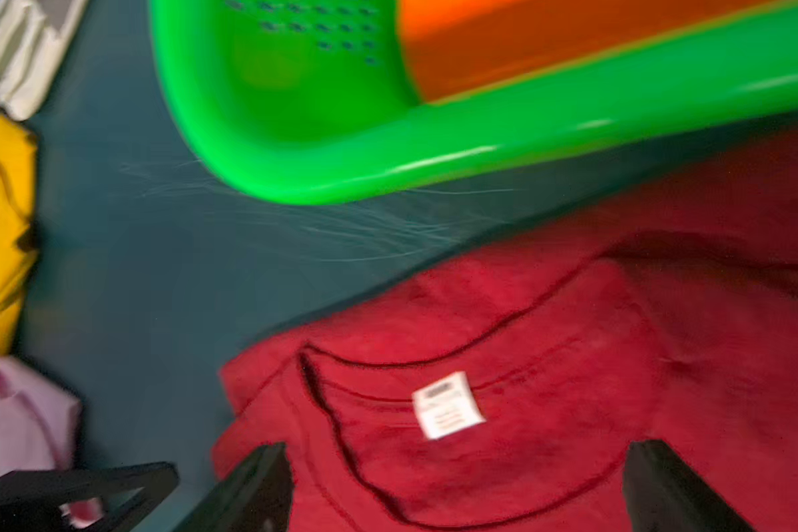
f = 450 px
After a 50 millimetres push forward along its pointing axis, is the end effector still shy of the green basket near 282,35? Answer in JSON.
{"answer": true}

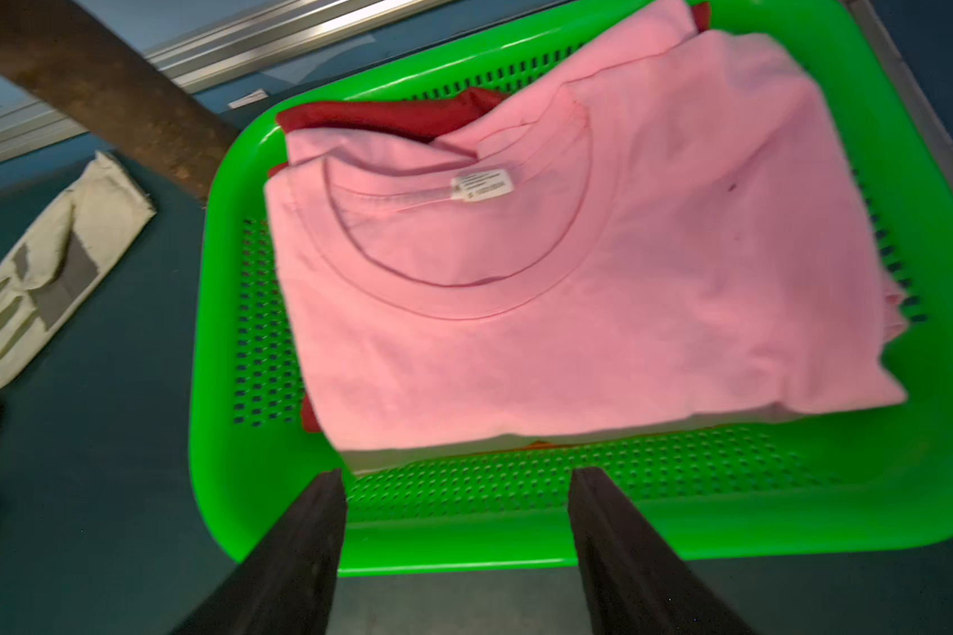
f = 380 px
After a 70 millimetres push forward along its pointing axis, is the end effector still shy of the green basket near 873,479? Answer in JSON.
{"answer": false}

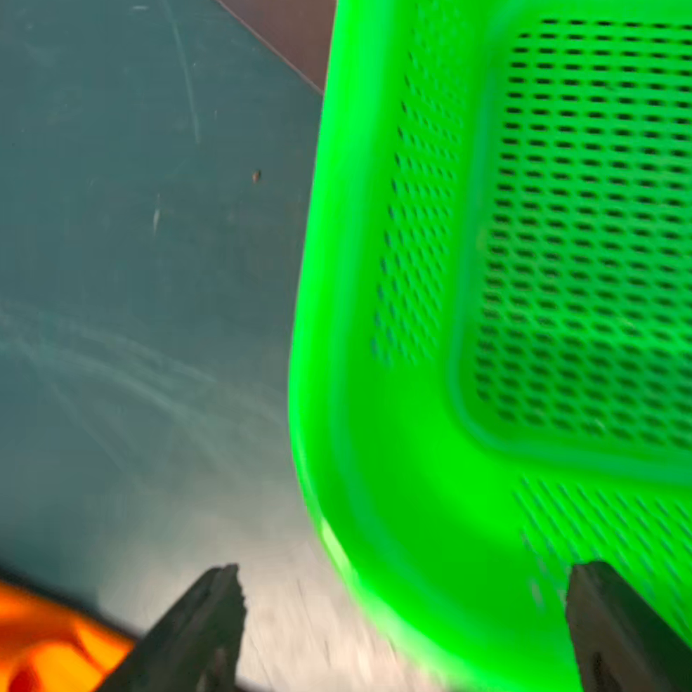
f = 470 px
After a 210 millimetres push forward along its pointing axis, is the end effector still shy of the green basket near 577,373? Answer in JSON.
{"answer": false}

